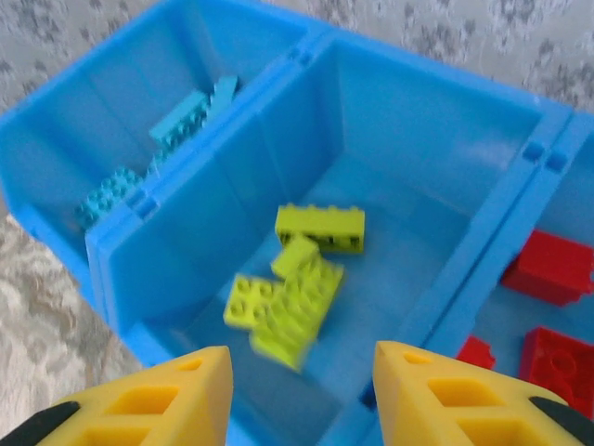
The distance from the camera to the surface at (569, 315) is 23.4 cm.
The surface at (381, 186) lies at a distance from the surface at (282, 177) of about 8.8 cm.
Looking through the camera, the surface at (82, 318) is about 29.2 cm away.
